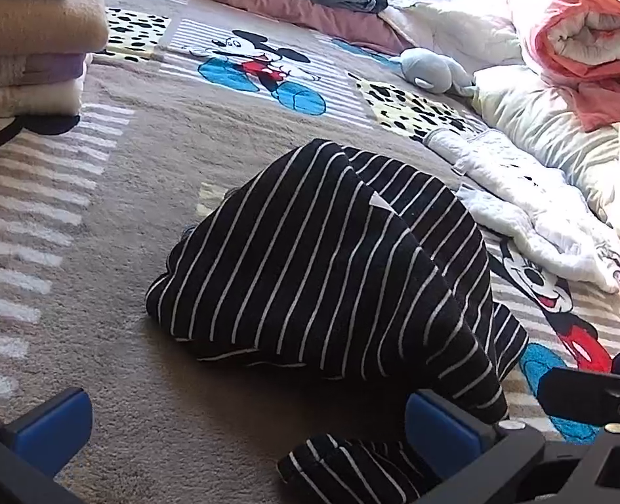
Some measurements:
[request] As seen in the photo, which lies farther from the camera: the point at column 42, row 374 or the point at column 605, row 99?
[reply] the point at column 605, row 99
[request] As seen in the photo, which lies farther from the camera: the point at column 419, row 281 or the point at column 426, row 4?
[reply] the point at column 426, row 4
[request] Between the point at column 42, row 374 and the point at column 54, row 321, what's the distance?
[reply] approximately 3.5 cm
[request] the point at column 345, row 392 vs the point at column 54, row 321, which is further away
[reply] the point at column 345, row 392
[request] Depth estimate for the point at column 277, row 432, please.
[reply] approximately 24.0 cm
